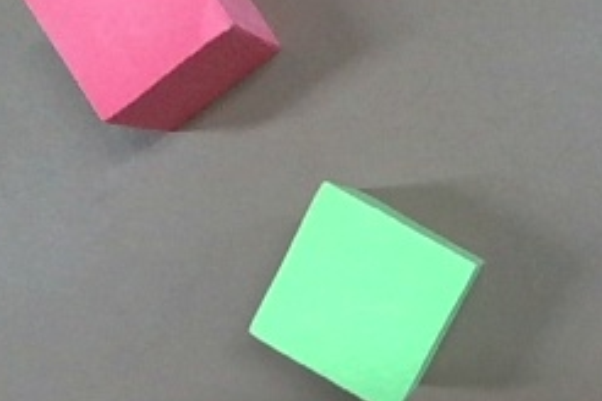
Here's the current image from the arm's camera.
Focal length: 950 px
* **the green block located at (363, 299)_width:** 6.0 cm
